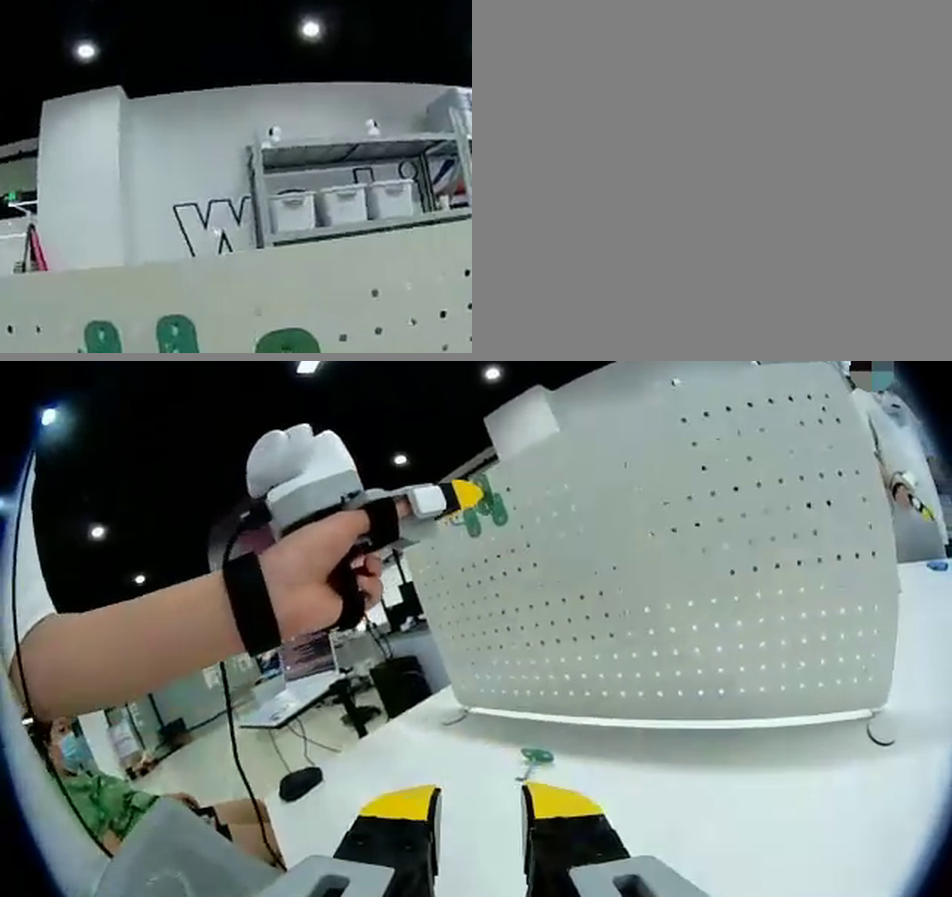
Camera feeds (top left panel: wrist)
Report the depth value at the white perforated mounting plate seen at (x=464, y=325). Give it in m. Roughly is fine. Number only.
0.2
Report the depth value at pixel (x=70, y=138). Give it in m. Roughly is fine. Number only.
2.5
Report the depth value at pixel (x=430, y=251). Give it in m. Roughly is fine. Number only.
0.2
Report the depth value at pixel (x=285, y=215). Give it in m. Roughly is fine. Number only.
2.1
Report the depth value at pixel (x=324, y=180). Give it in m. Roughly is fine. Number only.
2.7
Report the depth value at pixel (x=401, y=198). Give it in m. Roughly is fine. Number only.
2.1
